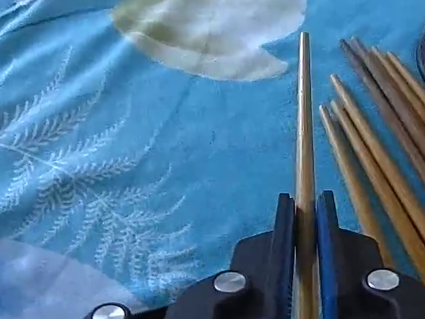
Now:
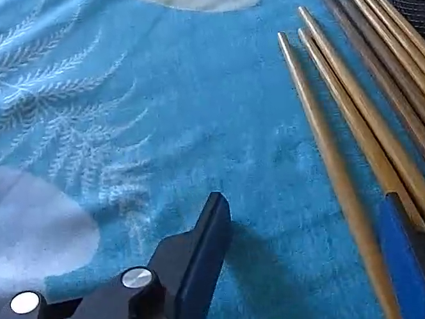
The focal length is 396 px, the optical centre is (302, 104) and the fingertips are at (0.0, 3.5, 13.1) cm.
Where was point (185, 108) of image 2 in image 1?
[225, 192]
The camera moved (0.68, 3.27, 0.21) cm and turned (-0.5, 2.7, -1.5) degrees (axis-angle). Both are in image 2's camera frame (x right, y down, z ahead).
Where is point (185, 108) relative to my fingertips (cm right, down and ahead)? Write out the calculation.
In image 1: (225, 192)
Lens distortion: small
Without the rotation = (225, 192) rotated by (0.5, -2.7, 1.5) degrees = (203, 187)
Disparity in y = 187 - 108 = 79 px
Pixels from centre = 187 - 104 = 83 px
Depth = (focal length * move down - pixels from centre * move ahead) / disparity = (396 * 3.27 - 83 * 0.21) / 79 = (1294.92 - 17.43) / 79 = 1277.49 / 79 = 16.2 cm
Right of the camera = (x - centre x) * depth / focal length = (185 - 302) * 16.2 / 396 = -4.8 cm
Down from the camera = (y - centre y) * depth / focal length = (108 - 104) * 16.2 / 396 = 0.2 cm
From the fingertips = (right, down, depth) - fingertips = (-4.8, 0.2, 16.2) - (0.0, 3.5, 13.1) = (-4.8, -3.3, 3.1) cm
Between the fingers? no
